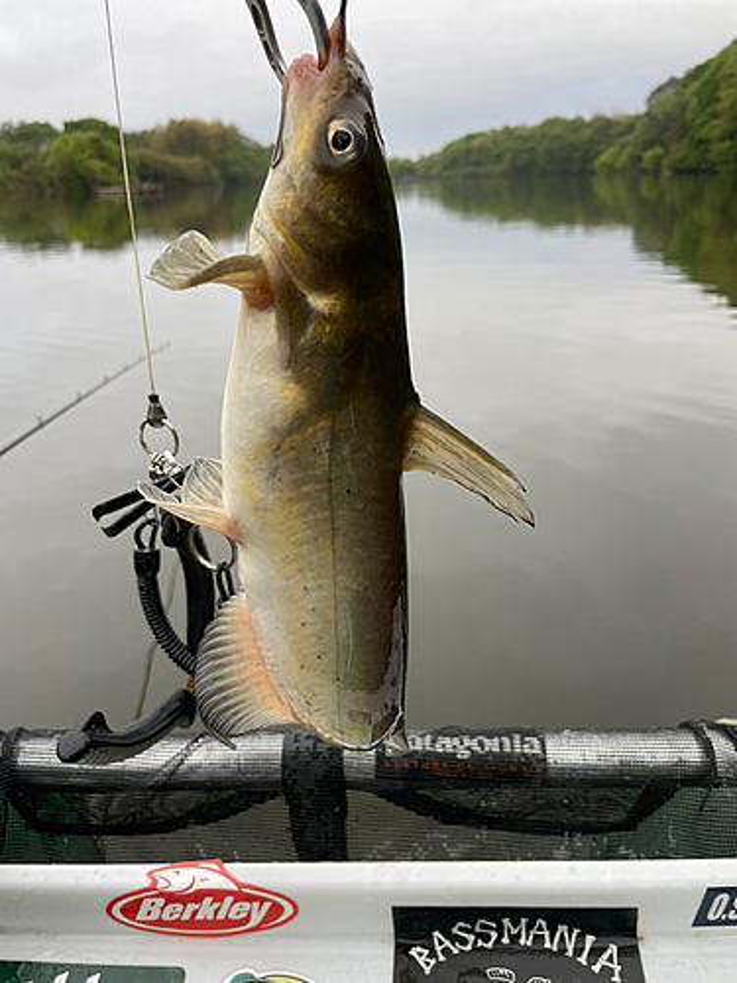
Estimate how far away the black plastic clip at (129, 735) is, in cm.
47.3
